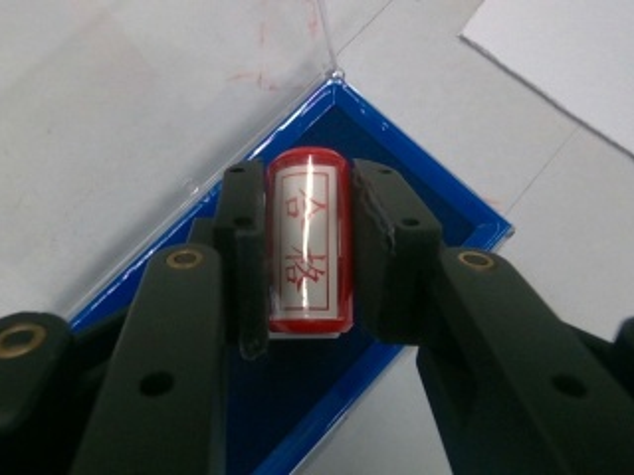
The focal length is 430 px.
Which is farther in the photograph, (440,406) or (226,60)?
(226,60)

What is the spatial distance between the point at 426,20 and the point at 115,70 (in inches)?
5.15

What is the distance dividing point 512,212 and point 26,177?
18.7cm

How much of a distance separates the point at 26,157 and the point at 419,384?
0.561 ft

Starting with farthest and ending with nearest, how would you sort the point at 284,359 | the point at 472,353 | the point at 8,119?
the point at 8,119 → the point at 284,359 → the point at 472,353

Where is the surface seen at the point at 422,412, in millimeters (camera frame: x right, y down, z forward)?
(36, 61, 152)

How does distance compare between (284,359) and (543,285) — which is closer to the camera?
(284,359)

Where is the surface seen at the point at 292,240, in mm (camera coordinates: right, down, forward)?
(-6, 1, 104)

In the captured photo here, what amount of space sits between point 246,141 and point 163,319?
0.378 ft

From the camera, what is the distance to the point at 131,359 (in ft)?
0.181

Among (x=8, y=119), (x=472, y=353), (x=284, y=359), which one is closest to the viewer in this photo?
(x=472, y=353)

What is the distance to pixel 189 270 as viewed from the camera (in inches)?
2.95

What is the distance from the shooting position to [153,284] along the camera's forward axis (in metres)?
0.071

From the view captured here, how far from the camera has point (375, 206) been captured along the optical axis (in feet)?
0.308

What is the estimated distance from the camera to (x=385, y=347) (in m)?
0.140

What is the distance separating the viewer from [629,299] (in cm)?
16.7

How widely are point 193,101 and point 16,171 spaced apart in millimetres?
74

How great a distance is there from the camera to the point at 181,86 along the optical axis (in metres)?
0.169

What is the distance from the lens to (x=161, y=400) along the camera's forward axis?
50 millimetres

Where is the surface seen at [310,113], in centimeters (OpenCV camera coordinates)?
(-0.3, -4.4, 15.4)

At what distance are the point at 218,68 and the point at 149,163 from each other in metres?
0.049

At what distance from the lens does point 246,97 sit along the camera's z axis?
170mm

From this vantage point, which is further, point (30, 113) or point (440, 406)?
point (30, 113)
